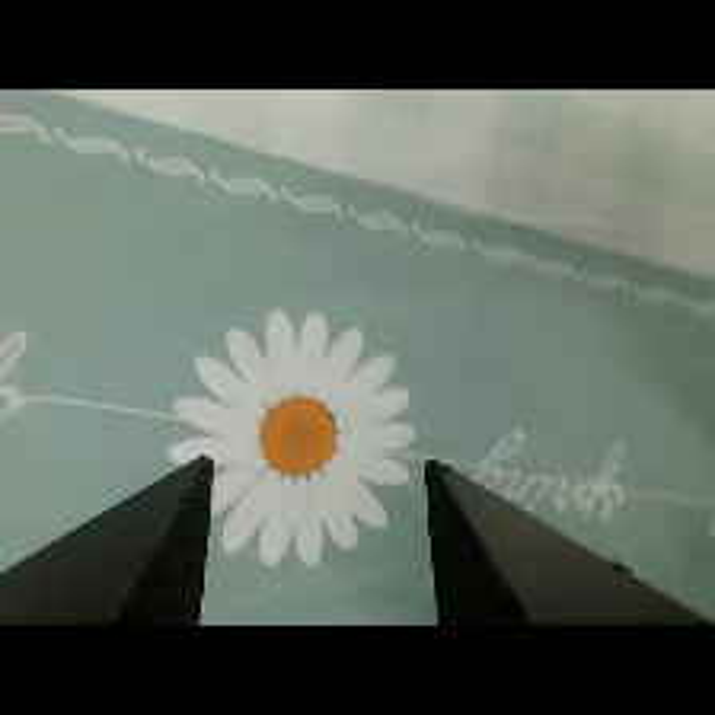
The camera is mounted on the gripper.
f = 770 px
Question: Say the depth of pixel (403,448).
A) 37.7 cm B) 82.6 cm
Answer: A) 37.7 cm

Question: how far pixel (173,435) from pixel (454,237)
A) 17.1 cm B) 35.8 cm
Answer: A) 17.1 cm

Question: How far does pixel (177,301) lie from the point of view of this shot?
A) 34.4 cm B) 23.6 cm C) 11.1 cm D) 16.2 cm
Answer: A) 34.4 cm

Question: What depth does the camera see pixel (221,486) at?
A) 70.7 cm B) 49.4 cm C) 34.6 cm
Answer: C) 34.6 cm

Question: Depth reading at pixel (173,435)?
A) 34.2 cm B) 60.7 cm
Answer: A) 34.2 cm

